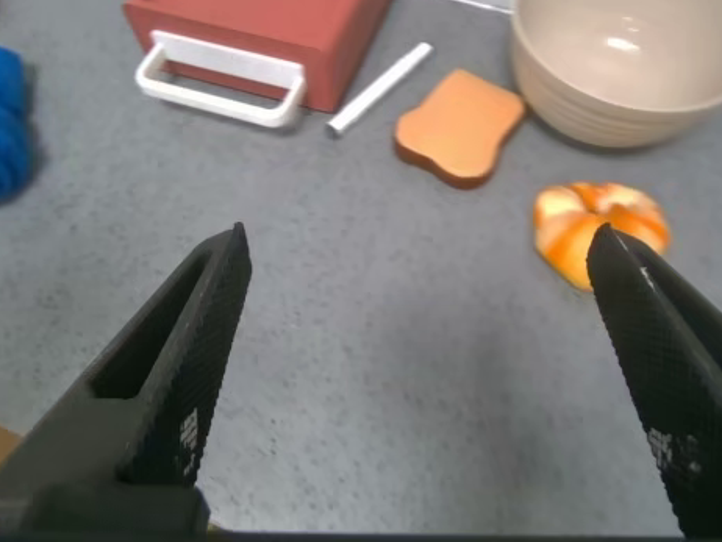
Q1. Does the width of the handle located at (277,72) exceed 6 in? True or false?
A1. False.

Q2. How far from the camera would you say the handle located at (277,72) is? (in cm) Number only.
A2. 44.8

